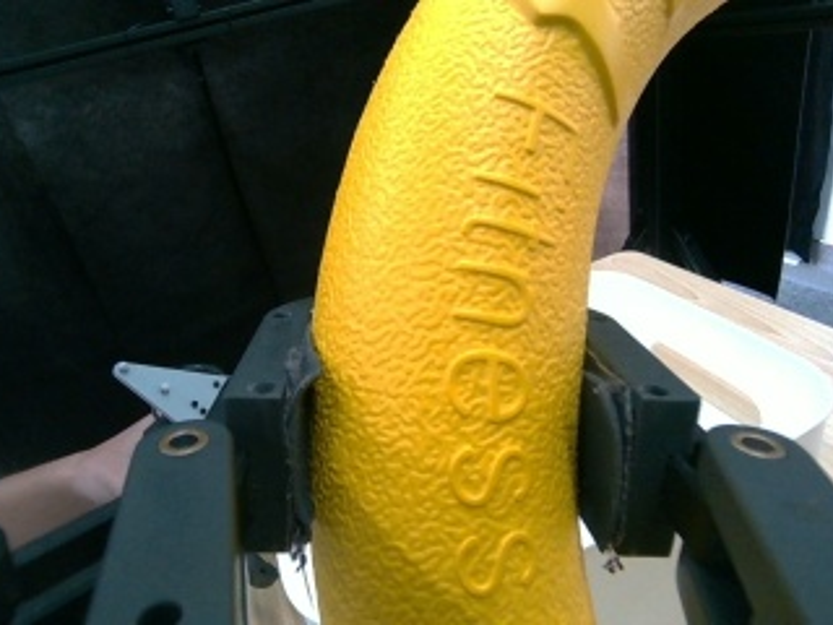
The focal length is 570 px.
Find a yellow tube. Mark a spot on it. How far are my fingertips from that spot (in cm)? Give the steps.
Where the fingertips would meet: pixel (431, 345), depth ≈ 11.2 cm
Yellow tube: pixel (451, 298), depth ≈ 7.4 cm
Ahead = object depth − fingertip depth = 7.4 − 11.2 = -3.8 cm
Right of the fingertips ≈ 0.0 cm
Down from the fingertips ≈ -0.8 cm
Distance = √(ahead² + right² + down²) = √((-3.8)² + 0.0² + (-0.8)²) = 3.9 cm
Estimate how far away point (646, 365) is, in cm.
8.0
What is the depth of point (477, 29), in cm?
7.6
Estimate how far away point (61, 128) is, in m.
1.084
